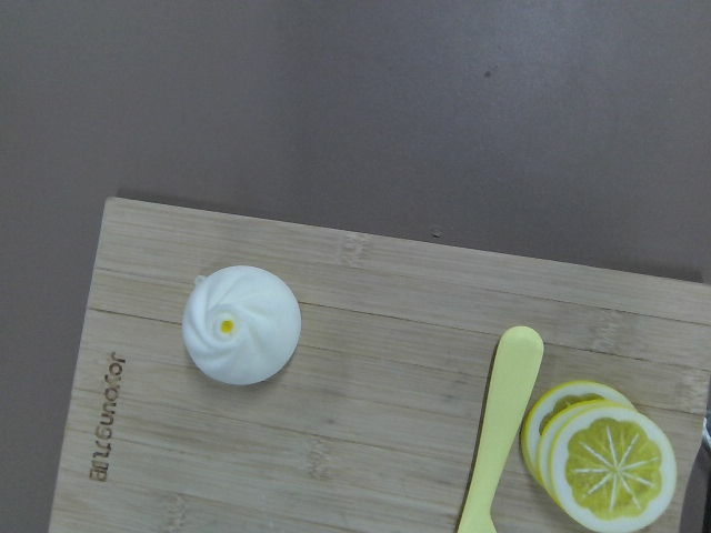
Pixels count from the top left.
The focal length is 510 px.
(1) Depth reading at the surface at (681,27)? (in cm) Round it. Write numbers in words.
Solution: Twenty-eight centimetres.
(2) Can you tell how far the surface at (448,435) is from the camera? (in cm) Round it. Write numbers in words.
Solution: Twenty-six centimetres.
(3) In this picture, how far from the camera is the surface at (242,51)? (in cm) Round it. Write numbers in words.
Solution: Thirty centimetres.
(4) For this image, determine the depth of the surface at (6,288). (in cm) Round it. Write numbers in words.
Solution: Thirty-one centimetres.
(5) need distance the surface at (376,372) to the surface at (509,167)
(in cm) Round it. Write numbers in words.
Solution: Thirteen centimetres.
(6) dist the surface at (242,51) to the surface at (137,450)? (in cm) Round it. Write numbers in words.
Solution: Twenty-three centimetres.
